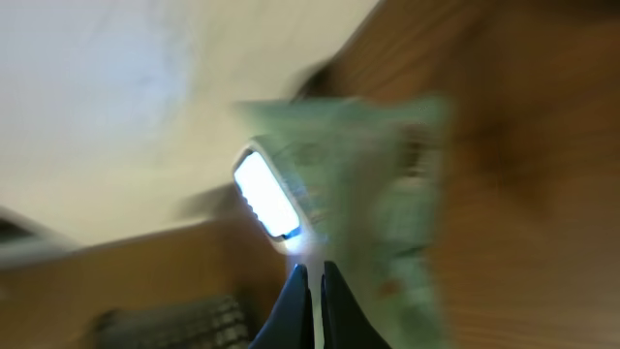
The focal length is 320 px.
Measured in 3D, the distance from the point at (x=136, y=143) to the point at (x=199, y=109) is 10.4 cm.
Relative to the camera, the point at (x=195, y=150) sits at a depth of 43.6 cm.
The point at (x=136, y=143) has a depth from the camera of 37.5 cm.
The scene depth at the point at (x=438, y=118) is 20.4 cm.
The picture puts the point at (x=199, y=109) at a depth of 33.4 cm.
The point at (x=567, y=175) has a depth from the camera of 14.7 cm.
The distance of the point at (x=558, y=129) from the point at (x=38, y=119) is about 39.5 cm.
